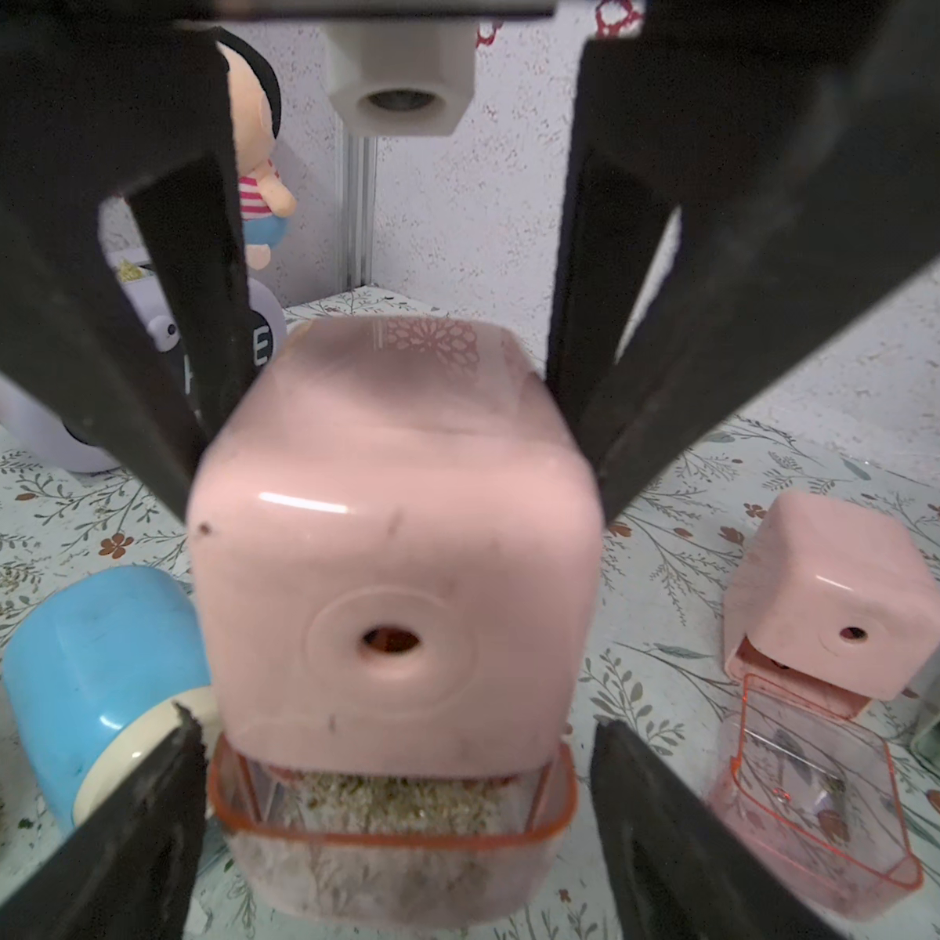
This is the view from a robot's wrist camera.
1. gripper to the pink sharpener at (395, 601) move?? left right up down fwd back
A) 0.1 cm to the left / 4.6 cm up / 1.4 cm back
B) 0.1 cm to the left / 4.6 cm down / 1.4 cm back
A
